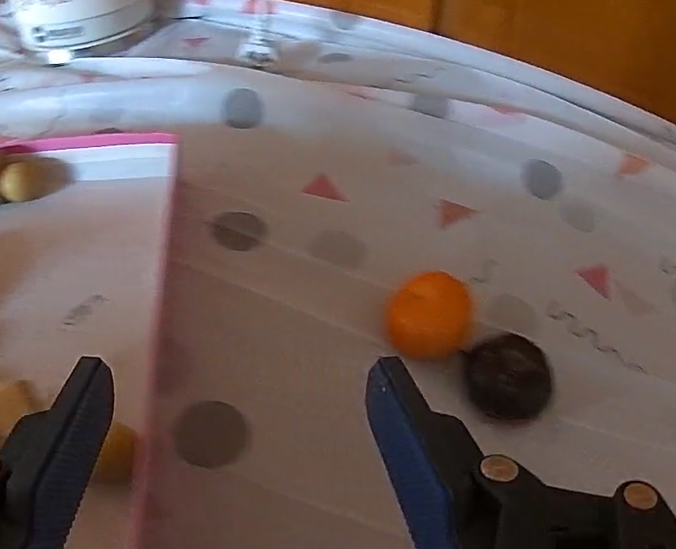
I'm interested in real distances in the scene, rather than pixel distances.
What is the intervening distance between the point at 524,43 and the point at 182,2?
353 mm

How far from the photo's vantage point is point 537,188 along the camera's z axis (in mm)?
341

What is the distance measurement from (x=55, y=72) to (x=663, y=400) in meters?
0.515

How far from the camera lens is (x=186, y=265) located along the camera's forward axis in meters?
0.257

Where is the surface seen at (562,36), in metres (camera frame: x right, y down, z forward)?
(0.216, -0.207, 0.407)

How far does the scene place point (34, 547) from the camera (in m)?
0.059

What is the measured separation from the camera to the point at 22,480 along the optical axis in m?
0.066

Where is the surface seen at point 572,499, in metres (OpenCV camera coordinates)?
(0.043, 0.040, 0.079)

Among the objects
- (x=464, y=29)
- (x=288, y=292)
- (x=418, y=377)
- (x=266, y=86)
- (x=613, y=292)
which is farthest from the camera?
(x=464, y=29)

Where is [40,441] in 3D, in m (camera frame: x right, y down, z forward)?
(-0.050, 0.031, 0.076)

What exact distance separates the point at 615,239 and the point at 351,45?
29.0 cm

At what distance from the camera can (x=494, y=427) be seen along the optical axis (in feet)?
0.730

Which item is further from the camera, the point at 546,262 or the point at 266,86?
the point at 266,86

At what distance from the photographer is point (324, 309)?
25.4 cm

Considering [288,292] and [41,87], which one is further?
[41,87]

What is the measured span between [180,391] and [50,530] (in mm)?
146

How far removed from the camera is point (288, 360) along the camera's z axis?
23.2 centimetres

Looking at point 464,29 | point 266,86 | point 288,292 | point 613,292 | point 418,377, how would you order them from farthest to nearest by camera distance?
point 464,29
point 266,86
point 613,292
point 288,292
point 418,377

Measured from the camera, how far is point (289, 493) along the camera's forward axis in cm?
18.9

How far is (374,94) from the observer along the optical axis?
1.177 feet

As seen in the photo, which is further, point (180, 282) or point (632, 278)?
point (632, 278)

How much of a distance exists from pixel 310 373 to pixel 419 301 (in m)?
0.058
